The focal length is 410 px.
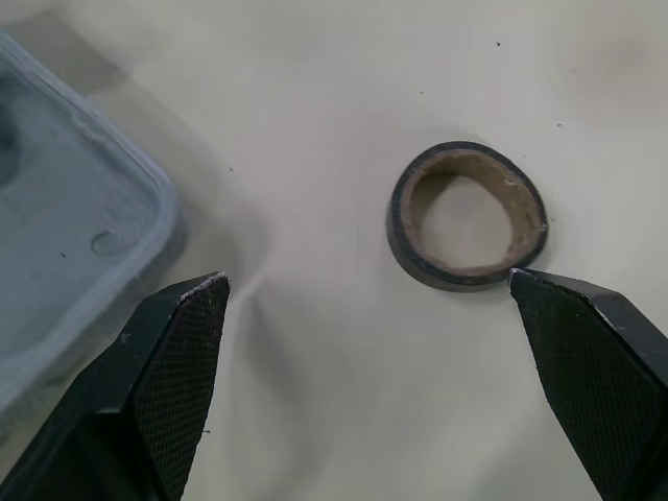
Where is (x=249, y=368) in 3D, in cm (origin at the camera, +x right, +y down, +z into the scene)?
(-2.3, 3.0, 10.3)

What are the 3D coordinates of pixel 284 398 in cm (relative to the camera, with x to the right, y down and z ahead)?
(-1.4, 3.7, 10.2)

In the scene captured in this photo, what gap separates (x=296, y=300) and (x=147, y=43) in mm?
95

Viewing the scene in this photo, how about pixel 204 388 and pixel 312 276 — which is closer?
pixel 204 388

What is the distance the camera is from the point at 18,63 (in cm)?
10.8

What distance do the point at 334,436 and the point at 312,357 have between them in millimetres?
20

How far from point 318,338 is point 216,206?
1.80 inches

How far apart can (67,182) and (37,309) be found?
0.114 ft

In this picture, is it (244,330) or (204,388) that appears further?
(244,330)

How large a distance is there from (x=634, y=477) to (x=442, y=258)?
0.202 ft

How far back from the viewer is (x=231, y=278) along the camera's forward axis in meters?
0.108

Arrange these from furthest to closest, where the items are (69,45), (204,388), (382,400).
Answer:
(69,45) > (382,400) > (204,388)

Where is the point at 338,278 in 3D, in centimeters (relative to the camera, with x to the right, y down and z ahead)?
(0.0, 0.8, 11.0)

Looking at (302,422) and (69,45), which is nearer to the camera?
(302,422)

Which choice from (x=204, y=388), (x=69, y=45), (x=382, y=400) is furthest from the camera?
(x=69, y=45)

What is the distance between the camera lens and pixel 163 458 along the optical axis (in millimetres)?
62

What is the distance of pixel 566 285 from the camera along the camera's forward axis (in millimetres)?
81

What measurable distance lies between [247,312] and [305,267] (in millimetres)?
19

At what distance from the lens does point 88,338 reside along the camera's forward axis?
93 millimetres

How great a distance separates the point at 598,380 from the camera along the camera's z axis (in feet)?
0.222

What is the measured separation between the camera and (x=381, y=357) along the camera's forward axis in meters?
0.104

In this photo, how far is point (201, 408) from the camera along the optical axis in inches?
3.14

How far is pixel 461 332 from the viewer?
0.105 metres
